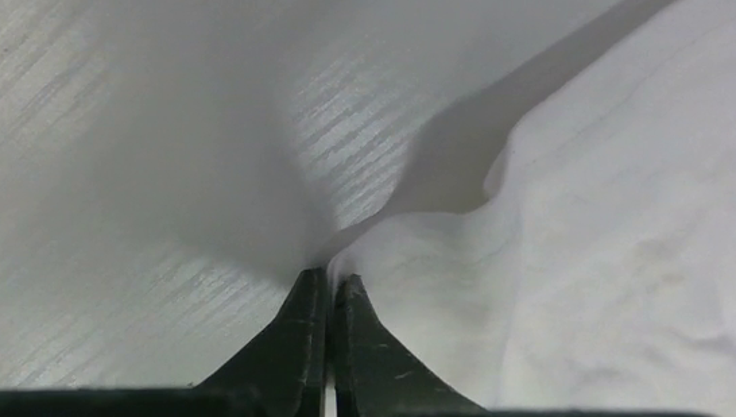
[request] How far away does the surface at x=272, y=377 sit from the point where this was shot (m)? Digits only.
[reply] 0.081
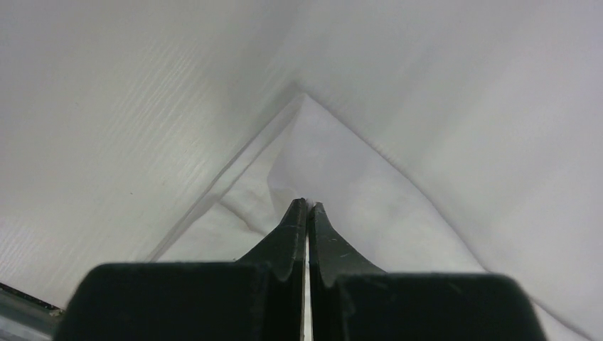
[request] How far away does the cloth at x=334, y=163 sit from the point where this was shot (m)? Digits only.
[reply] 0.216
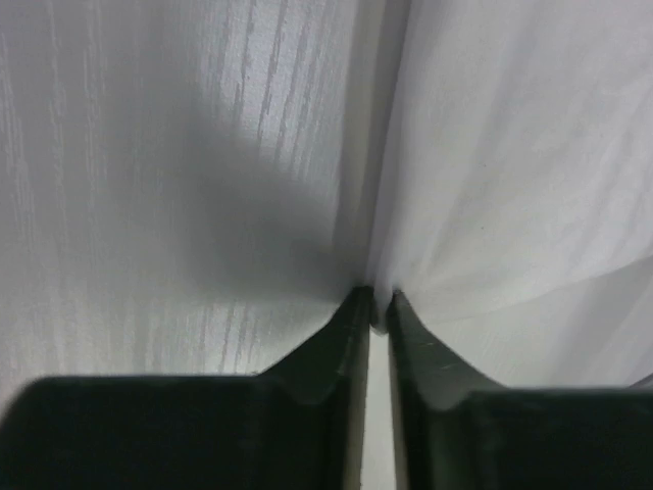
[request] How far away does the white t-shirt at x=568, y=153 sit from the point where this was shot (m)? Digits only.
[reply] 0.159
